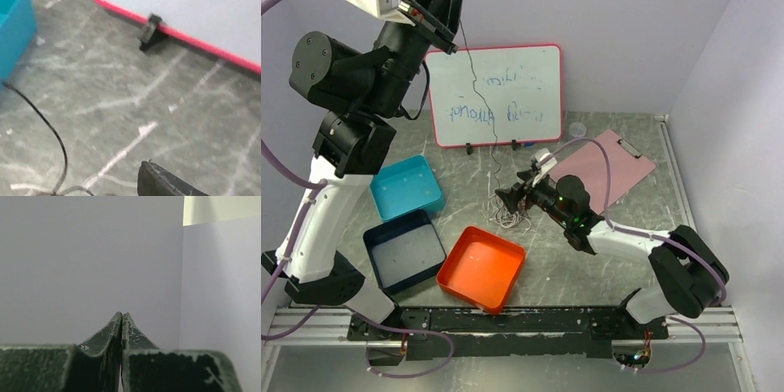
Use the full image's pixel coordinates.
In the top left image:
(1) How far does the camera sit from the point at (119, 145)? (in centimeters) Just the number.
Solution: 36.9
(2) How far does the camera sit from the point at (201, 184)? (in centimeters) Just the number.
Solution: 34.6
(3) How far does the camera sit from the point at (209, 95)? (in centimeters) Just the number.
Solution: 41.2
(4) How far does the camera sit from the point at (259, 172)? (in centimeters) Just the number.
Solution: 35.6
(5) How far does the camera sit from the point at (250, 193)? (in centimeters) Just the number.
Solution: 34.2
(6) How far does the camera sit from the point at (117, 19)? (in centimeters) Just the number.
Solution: 48.7
